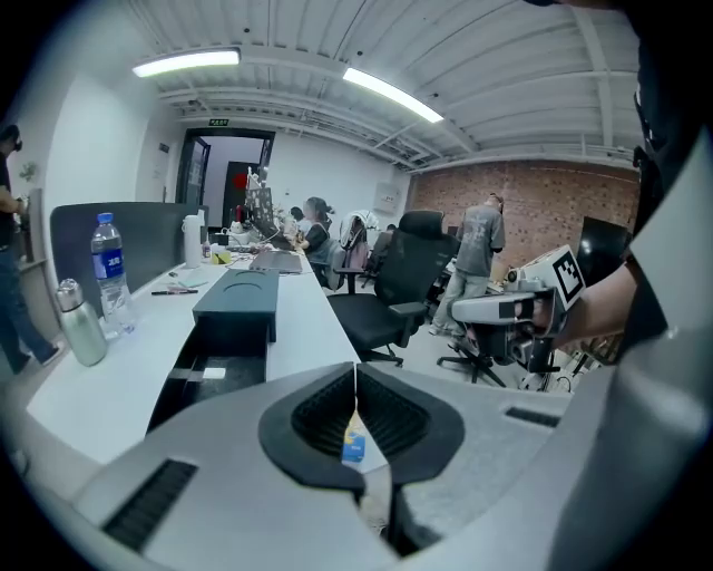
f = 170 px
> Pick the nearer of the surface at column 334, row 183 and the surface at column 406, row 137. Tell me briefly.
Looks like the surface at column 406, row 137.
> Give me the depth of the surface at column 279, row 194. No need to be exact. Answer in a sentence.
It's 3.1 m away.
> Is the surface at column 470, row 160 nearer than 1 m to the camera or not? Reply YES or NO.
NO.
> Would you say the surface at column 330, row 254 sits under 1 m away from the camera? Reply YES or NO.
NO.
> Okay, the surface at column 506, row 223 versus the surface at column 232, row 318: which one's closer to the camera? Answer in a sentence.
That's the surface at column 232, row 318.
